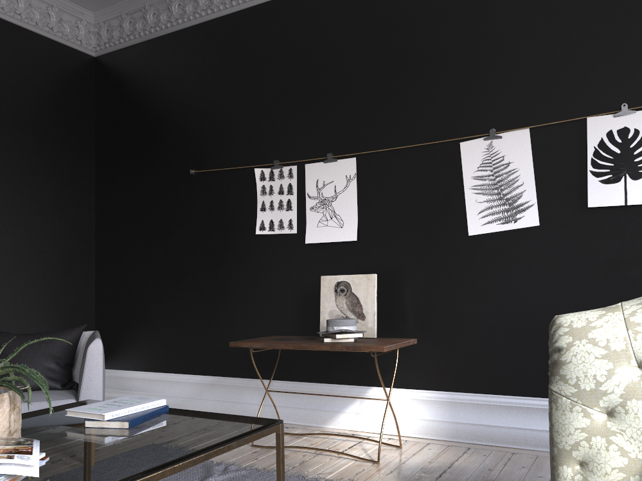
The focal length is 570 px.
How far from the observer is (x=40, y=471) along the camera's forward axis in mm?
1575

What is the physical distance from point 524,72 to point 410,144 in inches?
35.1

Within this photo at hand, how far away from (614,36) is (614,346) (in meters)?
2.53

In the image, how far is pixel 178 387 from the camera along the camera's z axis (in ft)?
16.8

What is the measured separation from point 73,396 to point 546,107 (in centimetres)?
348

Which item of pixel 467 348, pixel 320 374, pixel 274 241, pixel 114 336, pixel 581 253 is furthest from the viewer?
pixel 114 336

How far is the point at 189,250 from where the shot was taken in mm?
5168

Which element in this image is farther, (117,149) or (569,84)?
(117,149)

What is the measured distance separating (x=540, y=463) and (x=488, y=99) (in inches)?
93.3

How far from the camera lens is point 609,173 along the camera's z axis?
3.52m

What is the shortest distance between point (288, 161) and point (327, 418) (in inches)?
81.5

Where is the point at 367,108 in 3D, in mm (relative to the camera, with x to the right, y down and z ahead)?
(358, -1010, 4375)

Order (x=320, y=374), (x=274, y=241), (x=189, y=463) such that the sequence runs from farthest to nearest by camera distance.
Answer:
1. (x=274, y=241)
2. (x=320, y=374)
3. (x=189, y=463)

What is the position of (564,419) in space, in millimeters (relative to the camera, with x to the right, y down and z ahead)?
(797, 587, 1850)

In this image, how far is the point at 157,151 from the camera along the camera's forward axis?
5.44 meters

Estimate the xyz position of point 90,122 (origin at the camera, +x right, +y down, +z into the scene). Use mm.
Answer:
(-2354, -1199, 5849)

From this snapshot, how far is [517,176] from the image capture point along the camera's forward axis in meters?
3.80

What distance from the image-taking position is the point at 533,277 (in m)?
3.71

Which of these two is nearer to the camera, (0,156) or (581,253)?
(581,253)

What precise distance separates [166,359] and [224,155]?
1.94 metres

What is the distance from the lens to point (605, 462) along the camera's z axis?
1751 mm

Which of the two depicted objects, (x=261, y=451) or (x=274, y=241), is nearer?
(x=261, y=451)

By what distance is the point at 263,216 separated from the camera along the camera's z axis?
4783 mm
